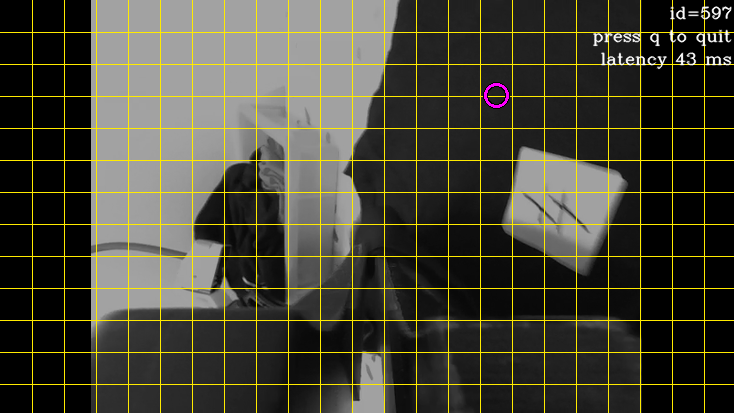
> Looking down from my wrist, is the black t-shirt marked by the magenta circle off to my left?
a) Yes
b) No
b)
